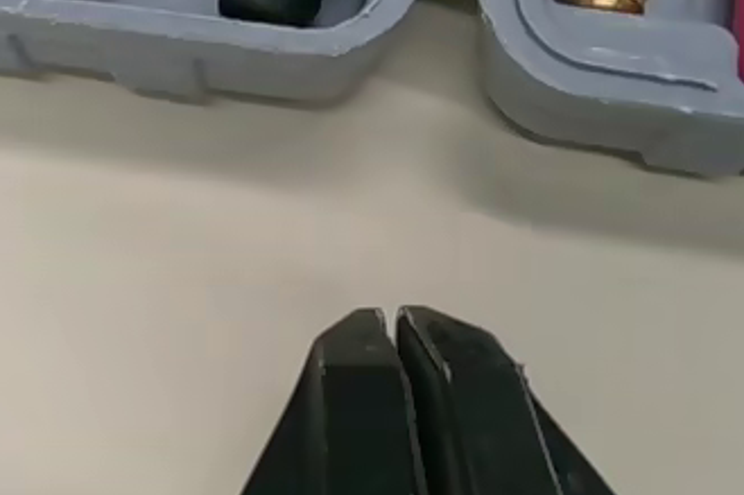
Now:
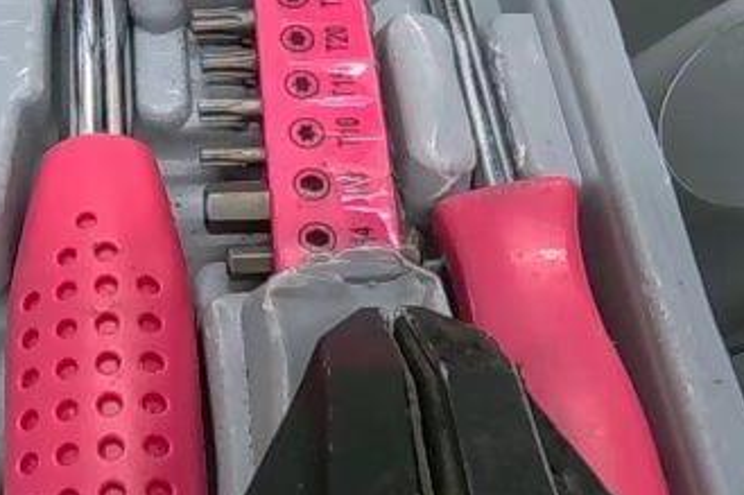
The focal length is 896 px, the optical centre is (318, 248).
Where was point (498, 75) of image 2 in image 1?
out of view
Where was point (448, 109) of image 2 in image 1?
out of view
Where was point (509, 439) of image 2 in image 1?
on the gripper
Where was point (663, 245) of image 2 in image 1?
out of view
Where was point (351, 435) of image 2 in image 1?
on the gripper
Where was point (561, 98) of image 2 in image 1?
out of view
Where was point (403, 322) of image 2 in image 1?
on the gripper
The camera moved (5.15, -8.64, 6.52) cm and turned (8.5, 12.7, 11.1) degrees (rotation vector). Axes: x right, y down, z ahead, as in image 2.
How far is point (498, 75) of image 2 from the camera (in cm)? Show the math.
Same point in image 1: out of view, so can't triangulate
Depth ≈ 12.1 cm
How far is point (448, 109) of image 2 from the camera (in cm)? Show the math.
Same point in image 1: out of view, so can't triangulate
Depth ≈ 11.6 cm
